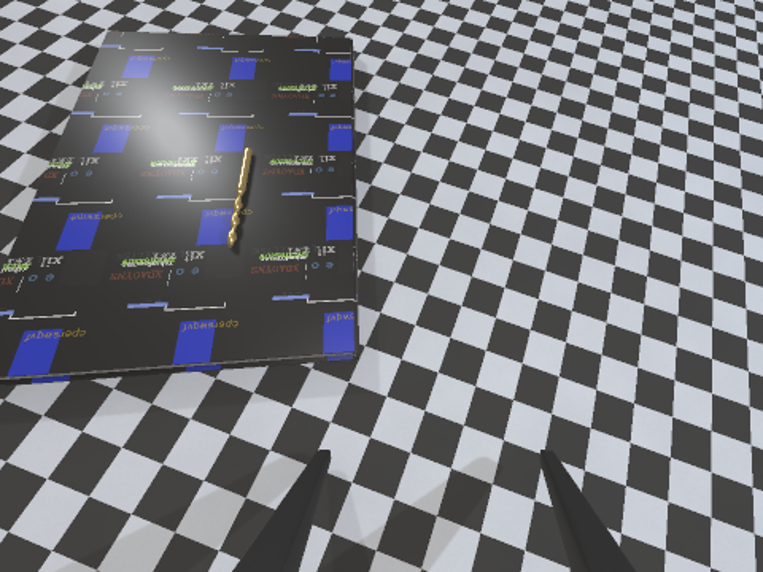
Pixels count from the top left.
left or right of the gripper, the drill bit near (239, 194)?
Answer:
Left!
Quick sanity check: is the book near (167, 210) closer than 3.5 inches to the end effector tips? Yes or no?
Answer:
no
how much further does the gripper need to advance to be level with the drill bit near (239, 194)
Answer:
6 centimeters in the pointing direction.
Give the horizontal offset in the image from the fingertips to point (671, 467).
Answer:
My estimate is 9 centimeters to the right.
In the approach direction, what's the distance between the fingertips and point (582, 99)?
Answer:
15 centimeters from the fingertips.
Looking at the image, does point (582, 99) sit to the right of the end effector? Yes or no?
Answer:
yes
